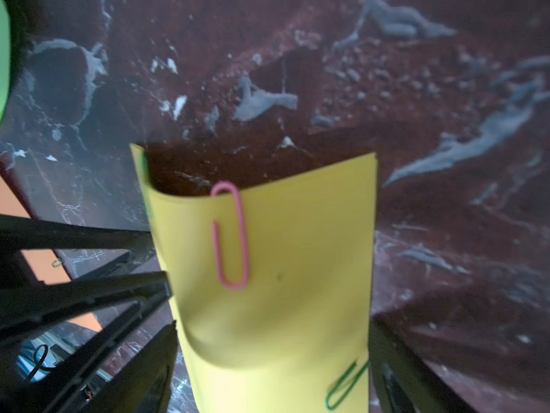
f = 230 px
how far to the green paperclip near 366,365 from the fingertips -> 4.6 centimeters.
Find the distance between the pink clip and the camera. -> 10.2 centimeters.
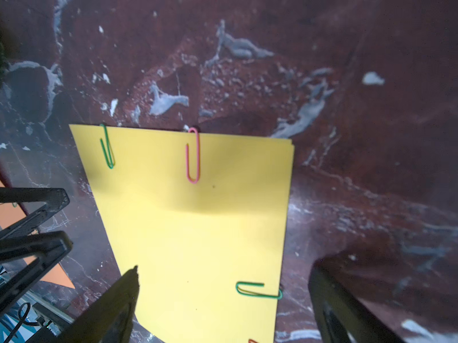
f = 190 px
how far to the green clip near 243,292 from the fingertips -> 3.7 centimeters.
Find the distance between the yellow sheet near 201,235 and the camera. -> 11.9 centimeters.
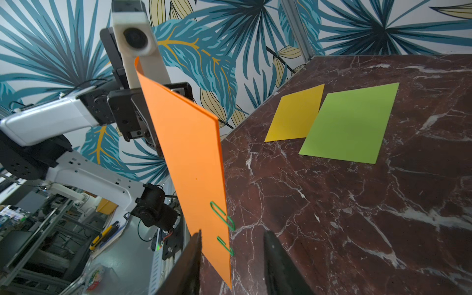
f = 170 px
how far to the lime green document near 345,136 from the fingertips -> 37.5 centimeters.
